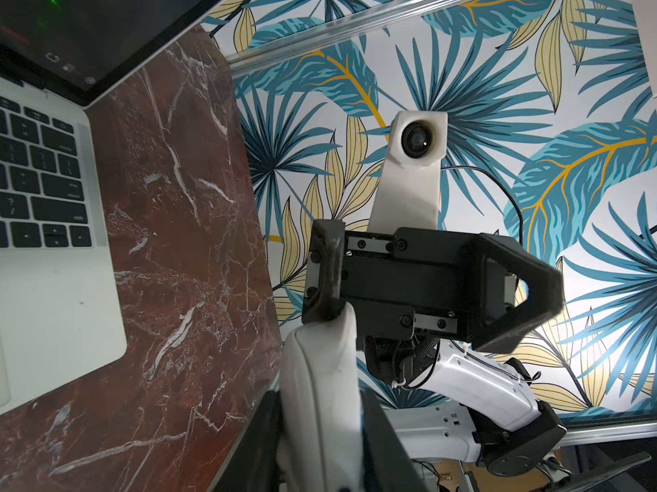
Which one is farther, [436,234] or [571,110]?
[571,110]

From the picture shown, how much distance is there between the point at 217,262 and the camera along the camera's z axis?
449 mm

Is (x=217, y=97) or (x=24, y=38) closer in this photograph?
(x=24, y=38)

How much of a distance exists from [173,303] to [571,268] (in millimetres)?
845

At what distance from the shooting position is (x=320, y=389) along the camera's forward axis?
0.07 m

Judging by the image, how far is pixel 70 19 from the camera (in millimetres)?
183

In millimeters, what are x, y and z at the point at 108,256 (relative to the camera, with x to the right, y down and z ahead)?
(-200, 8, 242)

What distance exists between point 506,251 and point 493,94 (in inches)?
28.19

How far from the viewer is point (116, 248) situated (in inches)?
10.40

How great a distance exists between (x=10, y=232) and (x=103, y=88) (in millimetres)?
139

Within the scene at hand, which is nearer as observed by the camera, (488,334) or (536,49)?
(488,334)

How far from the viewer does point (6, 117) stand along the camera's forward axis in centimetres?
18.4

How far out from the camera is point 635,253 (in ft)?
2.18

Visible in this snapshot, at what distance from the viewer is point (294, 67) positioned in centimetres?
73.2

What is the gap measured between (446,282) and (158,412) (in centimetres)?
30.4

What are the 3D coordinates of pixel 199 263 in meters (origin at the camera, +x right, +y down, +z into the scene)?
(-0.190, 0.024, 0.398)

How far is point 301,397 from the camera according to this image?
0.07 m
